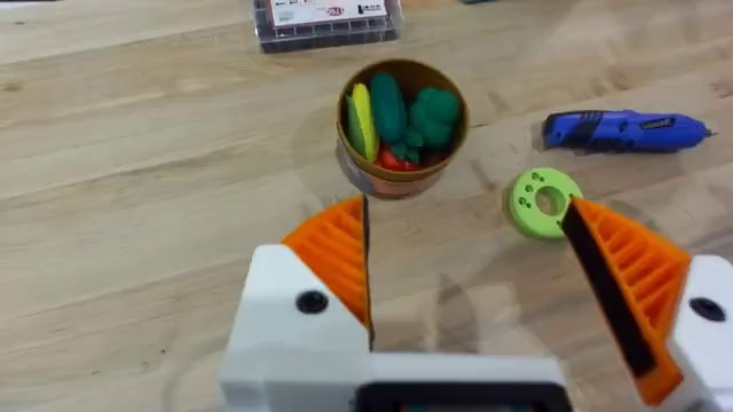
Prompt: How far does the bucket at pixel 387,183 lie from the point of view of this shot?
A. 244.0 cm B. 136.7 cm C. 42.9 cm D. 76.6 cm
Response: C

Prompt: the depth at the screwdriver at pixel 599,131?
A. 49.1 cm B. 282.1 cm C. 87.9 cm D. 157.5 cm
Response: A

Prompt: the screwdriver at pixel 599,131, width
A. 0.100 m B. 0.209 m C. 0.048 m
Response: C

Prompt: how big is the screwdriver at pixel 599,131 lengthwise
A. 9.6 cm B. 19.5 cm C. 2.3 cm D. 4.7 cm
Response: B

